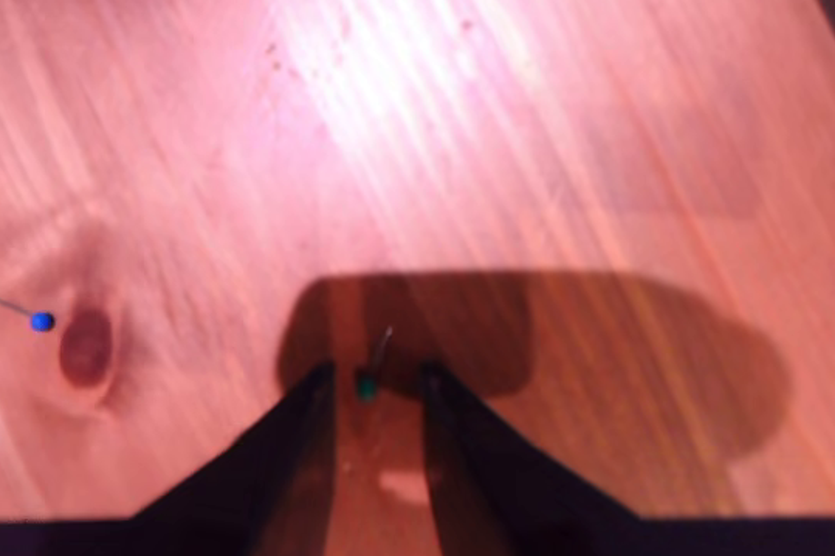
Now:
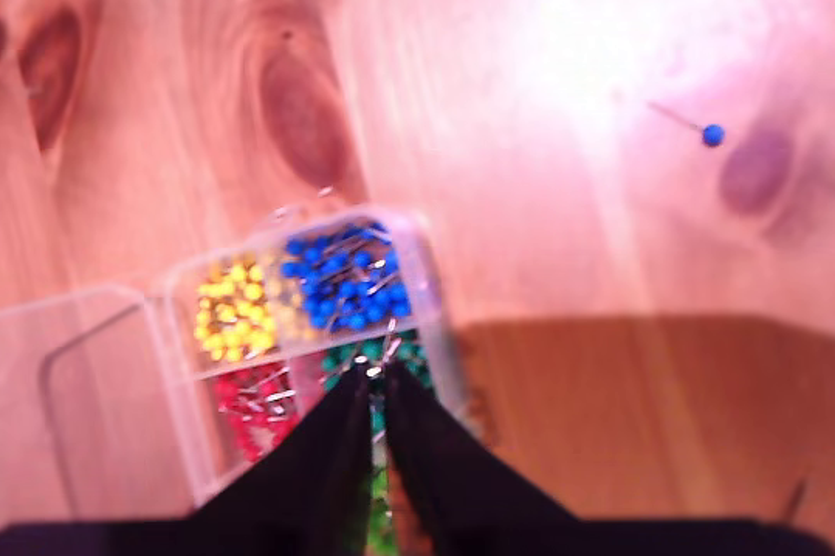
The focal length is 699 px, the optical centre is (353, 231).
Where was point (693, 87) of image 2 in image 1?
[21, 279]
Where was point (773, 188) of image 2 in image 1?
[102, 360]
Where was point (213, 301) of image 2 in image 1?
out of view
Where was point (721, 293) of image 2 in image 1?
[83, 461]
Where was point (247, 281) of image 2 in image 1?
out of view
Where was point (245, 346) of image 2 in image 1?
out of view
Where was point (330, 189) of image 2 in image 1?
out of view
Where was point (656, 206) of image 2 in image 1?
[16, 391]
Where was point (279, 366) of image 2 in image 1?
out of view
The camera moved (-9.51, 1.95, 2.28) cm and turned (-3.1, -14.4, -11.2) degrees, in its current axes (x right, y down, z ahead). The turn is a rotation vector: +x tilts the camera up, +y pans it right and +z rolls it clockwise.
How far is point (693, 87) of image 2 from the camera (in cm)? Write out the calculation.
In image 1: (21, 279)
Lens distortion: small
Without the rotation = (21, 279) rotated by (3.1, 14.4, 11.2) degrees = (217, 195)
Parallax in x = 217 - 693 = -476 px
Pixels from centre = 217 - 353 = -136 px
Depth = (focal length * move right - pixels from centre * move ahead) / parallax = (699 * (-9.51) - (-136) * 2.28) / (-476) = (-6647.49 - (-310.08)) / (-476) = -6337.41 / (-476) = 13.3 cm
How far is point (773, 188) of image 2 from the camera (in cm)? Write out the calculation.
In image 1: (102, 360)
Lens distortion: small
Without the rotation = (102, 360) rotated by (3.1, 14.4, 11.2) degrees = (273, 284)
Parallax in x = 273 - 773 = -500 px
Pixels from centre = 273 - 353 = -80 px
Depth = (focal length * move right - pixels from centre * move ahead) / parallax = (699 * (-9.51) - (-80) * 2.28) / (-500) = (-6647.49 - (-182.4)) / (-500) = -6465.09 / (-500) = 12.9 cm
